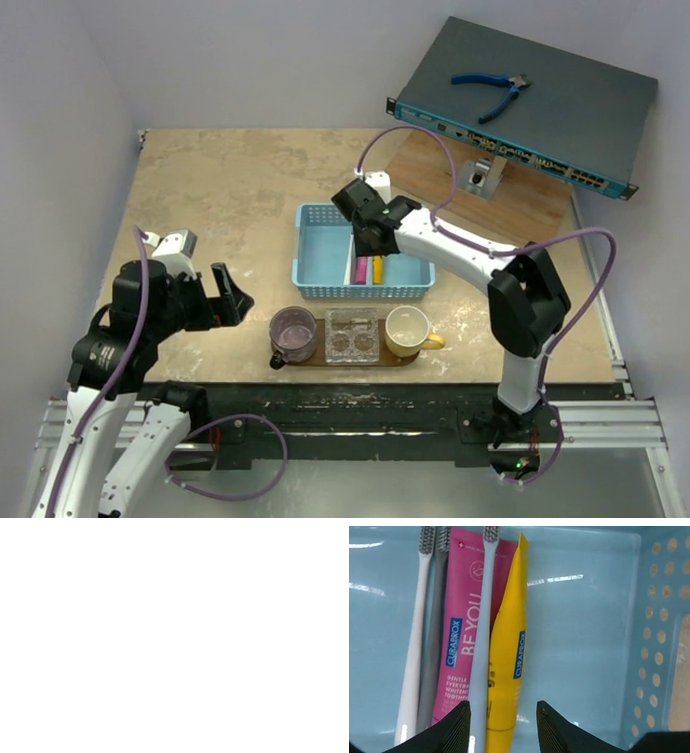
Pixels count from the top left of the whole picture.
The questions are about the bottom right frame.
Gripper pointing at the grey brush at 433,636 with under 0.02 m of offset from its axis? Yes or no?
no
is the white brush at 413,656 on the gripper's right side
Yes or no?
no
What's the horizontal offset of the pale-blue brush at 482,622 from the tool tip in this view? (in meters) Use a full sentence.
To line the gripper up with the pale-blue brush at 482,622, it needs to move 0.013 m left.
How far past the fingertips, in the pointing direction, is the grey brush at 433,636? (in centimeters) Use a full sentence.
Only counting the approach direction, the grey brush at 433,636 is forward of the fingertip plane by 6.5 cm.
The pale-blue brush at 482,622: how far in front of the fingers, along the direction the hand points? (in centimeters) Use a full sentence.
The forward offset of the pale-blue brush at 482,622 from the gripper's fingertips along the tool axis is 5.7 cm.
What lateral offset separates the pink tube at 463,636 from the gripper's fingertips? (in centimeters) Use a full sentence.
The lateral move that lines the hand up with the pink tube at 463,636 is 2.6 cm left.
